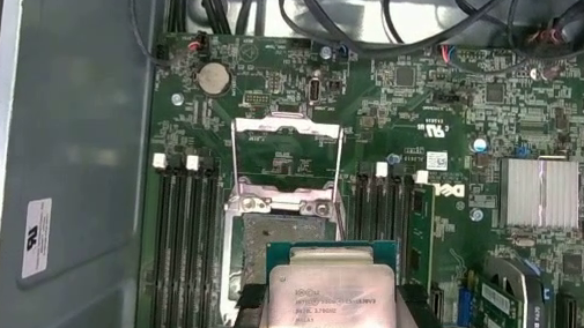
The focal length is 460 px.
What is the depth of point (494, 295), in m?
0.242
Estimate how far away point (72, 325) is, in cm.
21.7
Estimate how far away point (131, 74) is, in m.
0.267
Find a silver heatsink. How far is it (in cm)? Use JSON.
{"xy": [540, 192], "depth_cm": 27.9}
